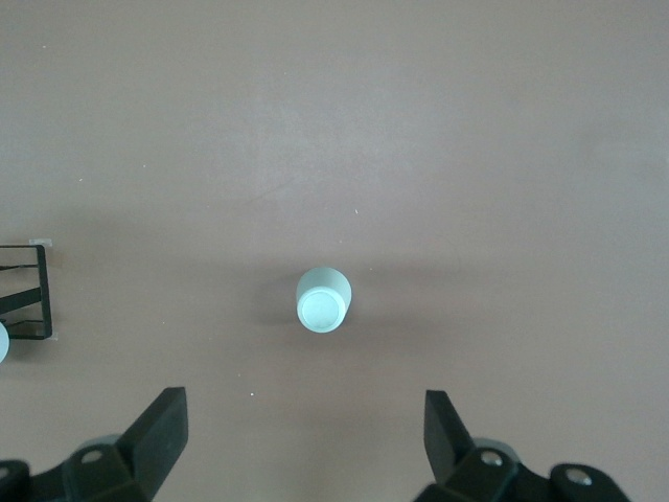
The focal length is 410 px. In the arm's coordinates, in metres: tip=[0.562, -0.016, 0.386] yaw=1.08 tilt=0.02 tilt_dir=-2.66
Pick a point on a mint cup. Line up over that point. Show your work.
Mint cup: pixel (323, 299)
Where the gripper would land: (330, 266)
Offset right in the picture ~ -0.007 m
Offset up in the picture ~ -0.027 m
Picture right, in the arm's axes = (cos(yaw), sin(yaw)) = (cos(1.08), sin(1.08)) = (0.471, 0.882)
Picture up, in the arm's axes = (-sin(yaw), cos(yaw)) = (-0.882, 0.471)
Move = offset right * picture right + offset up * picture up = -0.007 * (0.471, 0.882) + (-0.027) * (-0.882, 0.471) = (0.021, -0.019) m
New position = tip + move = (0.562, -0.016) + (0.021, -0.019) = (0.583, -0.035) m
Distance to move = sqrt(0.021**2 + (-0.019)**2) = 0.028 m
Lined up before moving (within 0.02 m)? 0.028 >= 0.02, so no
